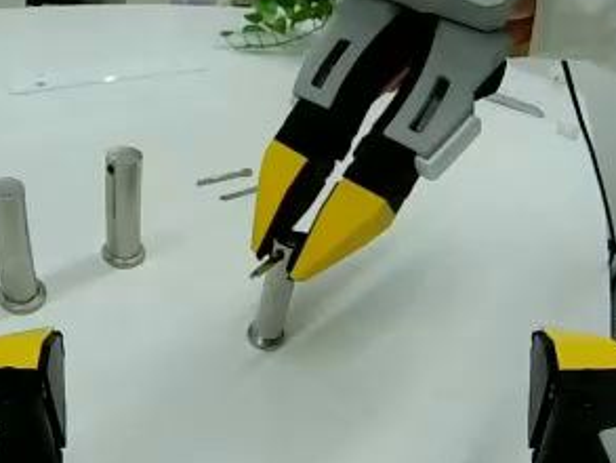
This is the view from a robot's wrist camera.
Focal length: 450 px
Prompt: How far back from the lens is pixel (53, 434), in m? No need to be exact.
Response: 0.08 m

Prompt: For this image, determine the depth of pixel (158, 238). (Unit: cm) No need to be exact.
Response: 27 cm

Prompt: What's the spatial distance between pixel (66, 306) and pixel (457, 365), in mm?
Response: 207 mm

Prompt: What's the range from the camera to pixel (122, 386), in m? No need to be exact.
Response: 0.17 m

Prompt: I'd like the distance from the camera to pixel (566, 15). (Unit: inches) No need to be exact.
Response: 7 in

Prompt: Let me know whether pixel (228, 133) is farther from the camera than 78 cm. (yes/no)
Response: No

